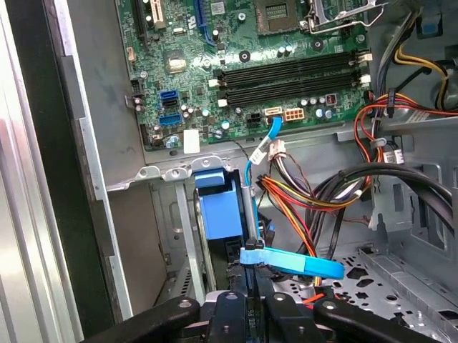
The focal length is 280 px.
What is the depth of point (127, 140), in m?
0.271
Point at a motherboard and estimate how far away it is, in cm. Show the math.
Location: (218, 67)
Edge pixels: (129, 76), (366, 49)
Size in pixels = √((366 − 129)² + (76 − 49)²) = 239 px
Physical size ≈ 24.9 cm
Distance = focal length × physical size ÷ size in pixels = 280 × 24.9 ÷ 239 = 29.2 cm
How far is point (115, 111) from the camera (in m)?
0.254
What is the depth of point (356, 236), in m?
0.332
